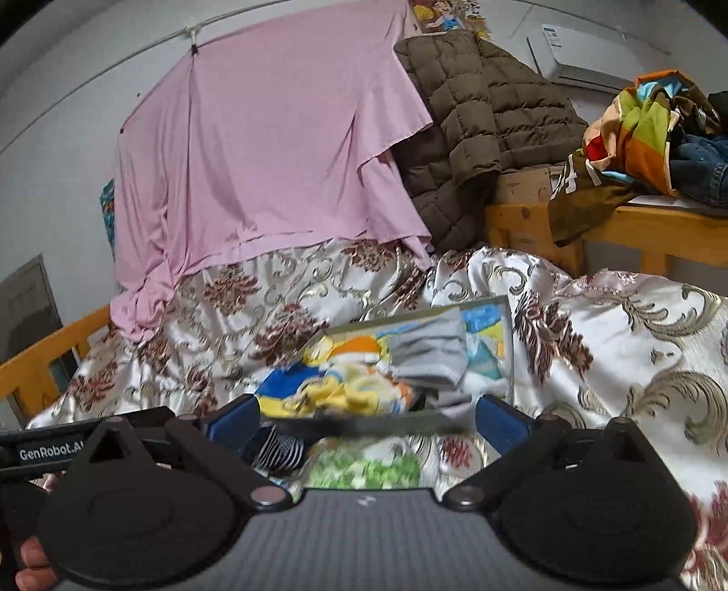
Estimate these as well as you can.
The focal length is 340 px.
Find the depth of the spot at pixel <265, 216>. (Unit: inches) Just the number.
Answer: 40.7
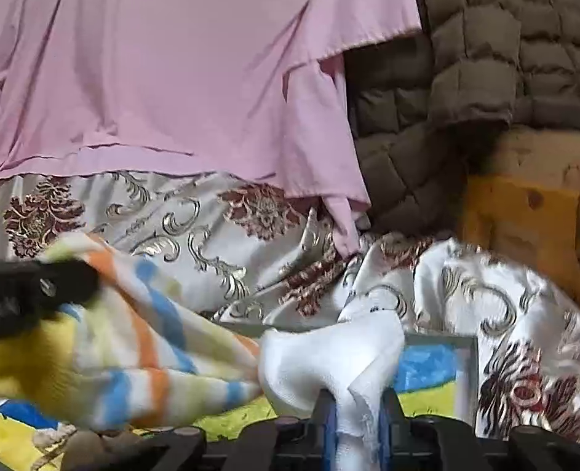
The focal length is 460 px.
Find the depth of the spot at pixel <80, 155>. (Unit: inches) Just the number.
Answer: 29.5
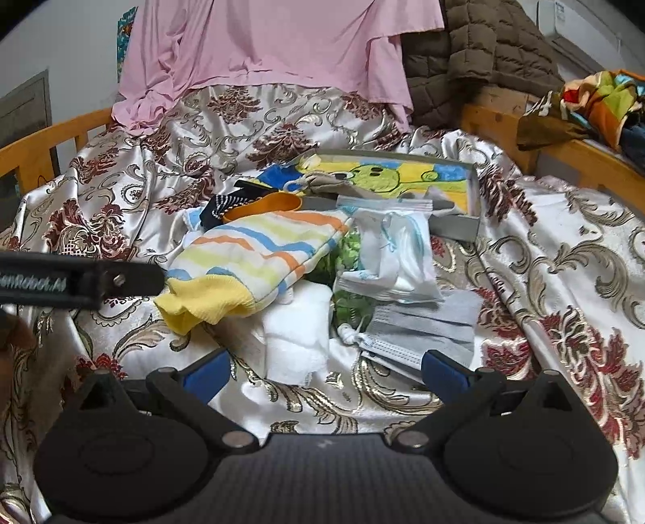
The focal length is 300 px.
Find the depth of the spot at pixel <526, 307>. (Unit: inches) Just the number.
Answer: 10.0
